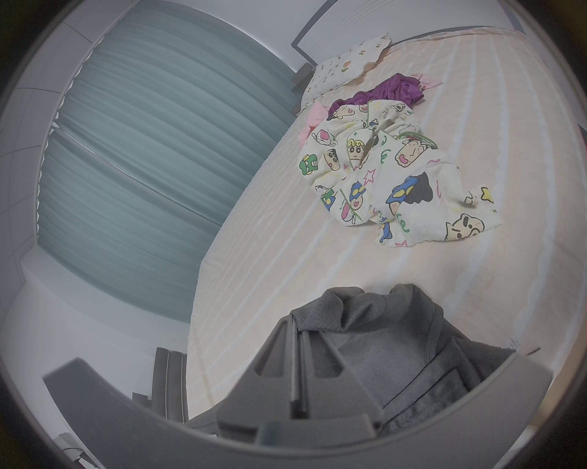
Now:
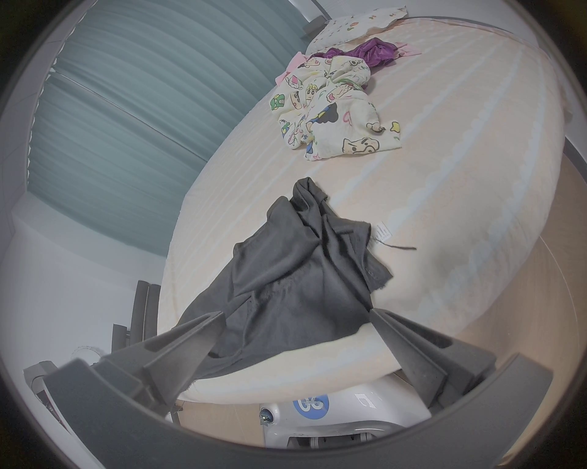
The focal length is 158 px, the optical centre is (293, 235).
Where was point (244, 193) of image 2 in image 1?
[289, 283]
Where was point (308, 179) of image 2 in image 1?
[409, 285]
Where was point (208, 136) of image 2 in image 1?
[218, 199]
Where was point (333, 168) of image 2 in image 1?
[429, 259]
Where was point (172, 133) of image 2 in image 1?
[182, 198]
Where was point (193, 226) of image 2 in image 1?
[218, 308]
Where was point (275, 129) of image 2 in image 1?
[306, 196]
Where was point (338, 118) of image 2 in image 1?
[433, 193]
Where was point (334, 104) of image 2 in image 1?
[424, 175]
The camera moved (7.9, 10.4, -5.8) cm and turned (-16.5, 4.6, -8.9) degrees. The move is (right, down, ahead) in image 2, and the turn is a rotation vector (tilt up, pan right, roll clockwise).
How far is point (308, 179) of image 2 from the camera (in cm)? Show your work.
Same point in image 1: (409, 285)
Lens distortion: too large to triangulate
Estimated depth: about 21.4 cm
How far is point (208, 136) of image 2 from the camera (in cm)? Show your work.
Same point in image 1: (218, 199)
Lens distortion: too large to triangulate
Estimated depth: about 125.3 cm
